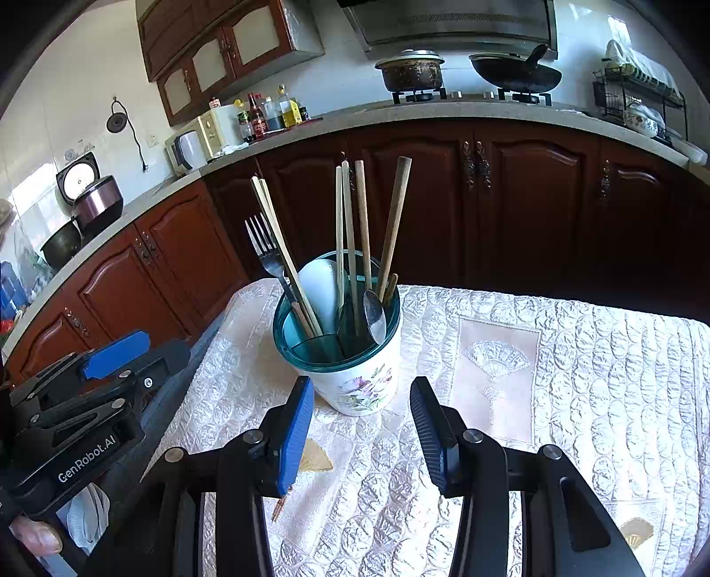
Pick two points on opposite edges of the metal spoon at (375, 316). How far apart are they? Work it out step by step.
Physical size ≈ 4.2 cm
Opposite edges: (370, 289), (381, 344)
Size in pixels = √((381 - 370)² + (344 - 289)²) = 56 px
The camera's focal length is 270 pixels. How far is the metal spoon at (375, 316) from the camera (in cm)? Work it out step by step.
Distance = focal length · physical size / size in pixels = 270 · 4.2 / 56 = 20.2 cm
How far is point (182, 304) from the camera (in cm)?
110.6
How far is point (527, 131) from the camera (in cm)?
51.5
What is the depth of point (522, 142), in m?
0.55
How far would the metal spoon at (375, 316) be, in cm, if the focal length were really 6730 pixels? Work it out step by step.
Distance = focal length · physical size / size in pixels = 6730 · 4.2 / 56 = 504.8 cm
